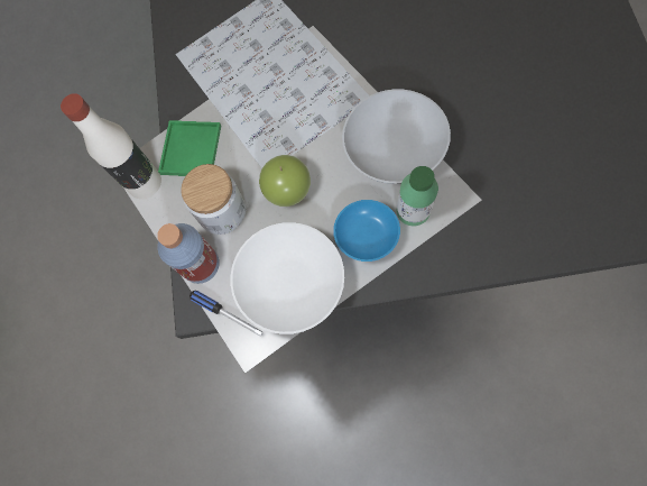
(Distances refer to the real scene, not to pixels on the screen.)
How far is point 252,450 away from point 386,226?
0.903 m

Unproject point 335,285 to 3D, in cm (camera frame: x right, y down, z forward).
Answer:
(1.7, 6.0, 73.5)

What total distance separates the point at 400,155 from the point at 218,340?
35.73 inches

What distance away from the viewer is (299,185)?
2.473 ft

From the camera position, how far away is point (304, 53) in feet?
2.930

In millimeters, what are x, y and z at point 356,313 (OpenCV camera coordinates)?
(91, 203, 1499)

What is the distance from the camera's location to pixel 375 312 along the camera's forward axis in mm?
1497

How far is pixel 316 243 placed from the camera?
75.9 cm

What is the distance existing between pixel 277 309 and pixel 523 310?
946 mm

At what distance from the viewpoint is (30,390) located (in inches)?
58.44

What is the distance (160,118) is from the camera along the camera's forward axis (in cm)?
87.5

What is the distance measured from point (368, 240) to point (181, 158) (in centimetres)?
33.7

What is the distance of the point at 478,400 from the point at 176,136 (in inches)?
40.90

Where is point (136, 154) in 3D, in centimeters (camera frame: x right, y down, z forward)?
(-27.4, -13.0, 73.9)

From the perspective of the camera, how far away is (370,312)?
1498 millimetres

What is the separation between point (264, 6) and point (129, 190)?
415 millimetres

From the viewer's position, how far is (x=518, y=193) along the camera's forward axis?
0.790m

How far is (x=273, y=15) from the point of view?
3.029 ft
